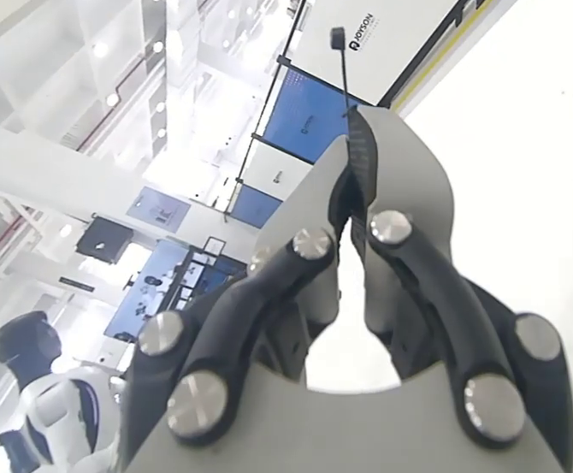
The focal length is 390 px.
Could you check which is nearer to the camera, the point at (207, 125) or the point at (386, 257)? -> The point at (386, 257)
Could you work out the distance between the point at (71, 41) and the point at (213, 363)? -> 5.029 m
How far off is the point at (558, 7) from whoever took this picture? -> 0.288 m
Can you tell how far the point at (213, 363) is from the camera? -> 0.076 m
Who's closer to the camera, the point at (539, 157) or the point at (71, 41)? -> The point at (539, 157)
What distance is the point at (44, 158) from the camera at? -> 3.736 m
